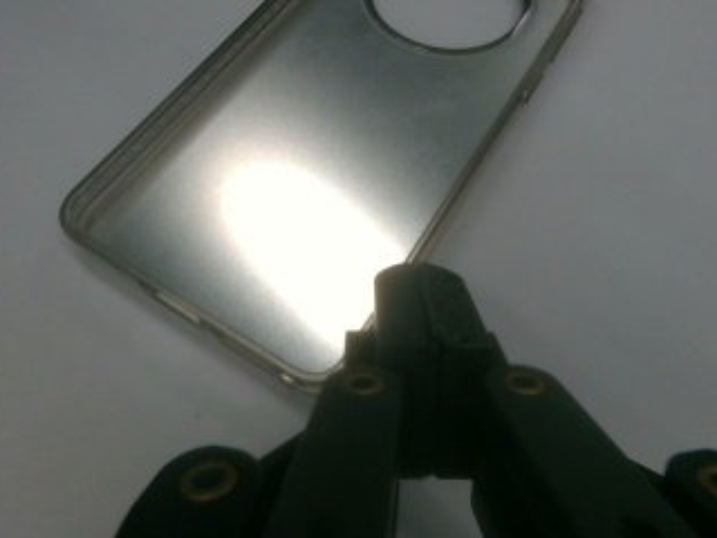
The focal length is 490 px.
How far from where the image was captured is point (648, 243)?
122 mm

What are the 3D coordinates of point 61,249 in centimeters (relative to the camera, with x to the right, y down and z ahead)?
(-7.2, -0.5, 12.0)

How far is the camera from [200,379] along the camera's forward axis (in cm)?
10.7

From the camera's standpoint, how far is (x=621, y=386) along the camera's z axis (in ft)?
0.350

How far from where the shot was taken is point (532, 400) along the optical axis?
6.2 cm

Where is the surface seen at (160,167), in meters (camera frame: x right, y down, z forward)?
(-0.052, -0.027, 0.130)

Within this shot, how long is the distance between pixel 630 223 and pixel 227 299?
10.3 cm

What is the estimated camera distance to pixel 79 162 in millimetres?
131

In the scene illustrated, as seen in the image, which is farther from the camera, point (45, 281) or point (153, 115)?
point (153, 115)

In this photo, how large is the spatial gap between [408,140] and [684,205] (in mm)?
75

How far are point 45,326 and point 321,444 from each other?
0.292 feet

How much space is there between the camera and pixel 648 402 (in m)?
0.105

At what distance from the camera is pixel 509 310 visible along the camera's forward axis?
11.4cm

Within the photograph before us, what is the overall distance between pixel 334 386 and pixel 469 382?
0.020 meters

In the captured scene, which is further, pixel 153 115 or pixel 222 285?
pixel 153 115

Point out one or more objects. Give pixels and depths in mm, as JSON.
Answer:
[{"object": "case", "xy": [287, 189], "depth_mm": 127}]

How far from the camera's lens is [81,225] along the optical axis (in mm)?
123
